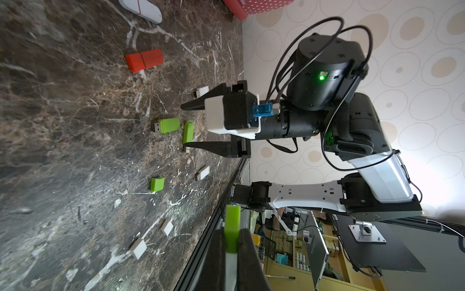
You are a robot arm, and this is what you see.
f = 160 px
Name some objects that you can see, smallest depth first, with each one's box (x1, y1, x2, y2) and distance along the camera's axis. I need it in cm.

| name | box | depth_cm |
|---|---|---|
| green usb cap | [224, 204, 241, 253] | 8.7 |
| white usb cap | [129, 238, 147, 260] | 20.9 |
| green usb cap | [150, 178, 165, 192] | 23.1 |
| green usb cap | [151, 118, 180, 133] | 23.8 |
| white usb cap | [161, 219, 173, 236] | 25.9 |

